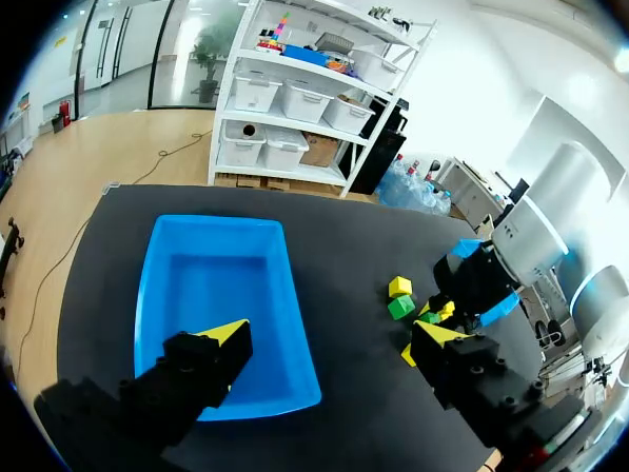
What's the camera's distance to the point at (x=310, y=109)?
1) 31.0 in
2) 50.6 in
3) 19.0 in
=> 2
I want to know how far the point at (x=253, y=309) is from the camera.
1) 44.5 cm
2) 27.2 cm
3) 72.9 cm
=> 2
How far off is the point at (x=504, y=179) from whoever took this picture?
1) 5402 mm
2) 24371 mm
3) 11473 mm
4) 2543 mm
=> 4
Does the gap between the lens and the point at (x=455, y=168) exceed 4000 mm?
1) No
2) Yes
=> 1
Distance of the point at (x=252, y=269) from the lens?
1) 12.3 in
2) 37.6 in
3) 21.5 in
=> 1
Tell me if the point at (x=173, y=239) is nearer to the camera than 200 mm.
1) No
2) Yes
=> 1
